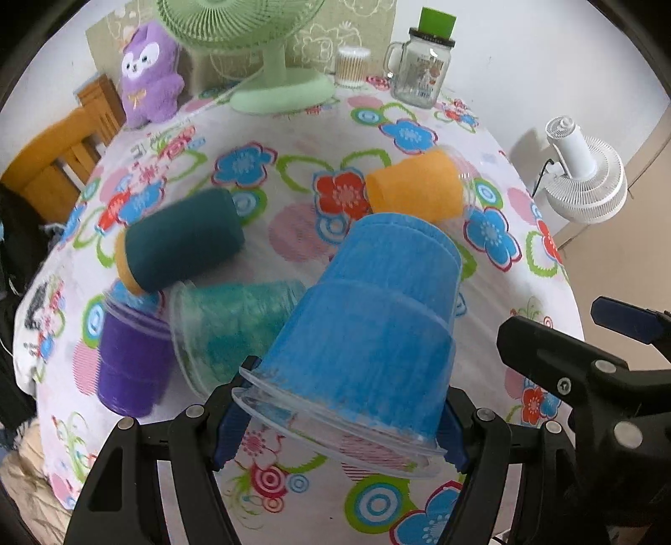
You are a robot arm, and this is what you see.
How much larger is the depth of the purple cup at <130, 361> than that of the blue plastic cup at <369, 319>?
about 0.053 metres
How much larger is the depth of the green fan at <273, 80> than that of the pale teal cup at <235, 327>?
about 0.163 metres
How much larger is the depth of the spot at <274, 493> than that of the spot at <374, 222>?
about 0.054 metres
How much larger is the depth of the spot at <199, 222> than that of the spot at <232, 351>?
about 0.042 metres
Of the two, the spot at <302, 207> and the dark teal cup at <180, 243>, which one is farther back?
the spot at <302, 207>
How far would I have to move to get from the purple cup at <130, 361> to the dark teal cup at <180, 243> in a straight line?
about 0.094 metres
